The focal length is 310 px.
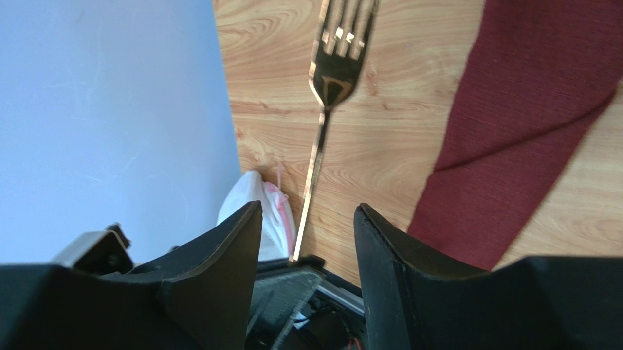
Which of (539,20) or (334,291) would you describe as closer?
(539,20)

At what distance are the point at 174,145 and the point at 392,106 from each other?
41.9 cm

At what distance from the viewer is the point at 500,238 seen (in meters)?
0.260

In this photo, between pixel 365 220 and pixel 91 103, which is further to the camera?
pixel 91 103

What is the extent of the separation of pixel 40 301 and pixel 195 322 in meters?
0.037

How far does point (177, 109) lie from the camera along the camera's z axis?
570 mm

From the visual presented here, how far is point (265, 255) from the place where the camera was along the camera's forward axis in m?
0.511

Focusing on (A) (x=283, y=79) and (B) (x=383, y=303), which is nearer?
(B) (x=383, y=303)

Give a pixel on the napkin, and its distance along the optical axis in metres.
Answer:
(526, 124), 0.225 metres

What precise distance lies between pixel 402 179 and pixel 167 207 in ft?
1.477

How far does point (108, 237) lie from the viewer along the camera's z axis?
23.0 cm

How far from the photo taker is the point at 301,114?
0.441 m

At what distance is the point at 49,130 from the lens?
46.3cm

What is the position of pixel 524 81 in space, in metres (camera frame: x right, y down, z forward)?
(0.152, -0.065, 0.217)

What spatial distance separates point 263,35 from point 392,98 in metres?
0.232

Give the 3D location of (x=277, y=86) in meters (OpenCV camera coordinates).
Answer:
(-0.045, -0.129, 0.463)

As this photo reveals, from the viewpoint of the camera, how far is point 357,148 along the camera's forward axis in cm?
38.2

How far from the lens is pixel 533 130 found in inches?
8.79
